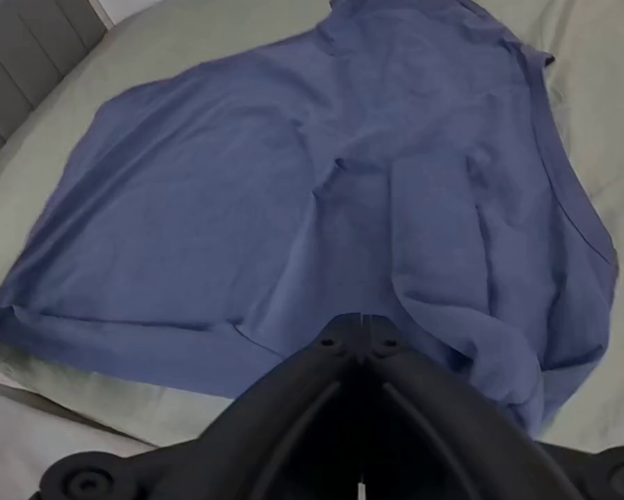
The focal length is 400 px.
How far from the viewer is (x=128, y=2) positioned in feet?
3.825

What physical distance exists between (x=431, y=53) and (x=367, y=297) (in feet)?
0.824

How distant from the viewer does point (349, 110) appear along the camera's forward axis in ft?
1.110

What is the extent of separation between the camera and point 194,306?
0.289 m

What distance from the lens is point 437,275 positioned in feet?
0.693

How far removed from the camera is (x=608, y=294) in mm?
178

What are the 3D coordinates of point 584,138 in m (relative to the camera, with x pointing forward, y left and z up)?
(0.232, -0.197, 0.071)

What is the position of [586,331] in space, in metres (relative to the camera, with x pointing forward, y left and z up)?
(0.170, -0.137, -0.050)

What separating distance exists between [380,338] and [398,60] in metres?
0.330

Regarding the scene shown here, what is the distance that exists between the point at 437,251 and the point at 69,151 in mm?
627

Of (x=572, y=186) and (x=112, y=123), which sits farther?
(x=112, y=123)

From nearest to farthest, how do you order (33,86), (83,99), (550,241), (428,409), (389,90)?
(428,409) < (550,241) < (389,90) < (83,99) < (33,86)

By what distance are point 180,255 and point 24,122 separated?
3.177 ft

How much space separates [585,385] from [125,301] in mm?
331

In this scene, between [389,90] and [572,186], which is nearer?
[572,186]

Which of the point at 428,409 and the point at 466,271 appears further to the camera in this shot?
the point at 466,271

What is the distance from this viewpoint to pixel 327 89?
36.7 cm

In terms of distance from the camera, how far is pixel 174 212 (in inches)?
14.26

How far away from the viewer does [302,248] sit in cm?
26.4

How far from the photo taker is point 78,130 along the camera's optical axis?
2.051ft

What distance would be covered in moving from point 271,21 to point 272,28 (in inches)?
1.20

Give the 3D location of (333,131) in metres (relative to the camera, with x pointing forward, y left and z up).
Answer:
(0.328, -0.018, 0.101)

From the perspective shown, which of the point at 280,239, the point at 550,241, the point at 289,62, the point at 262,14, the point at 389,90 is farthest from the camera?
the point at 262,14
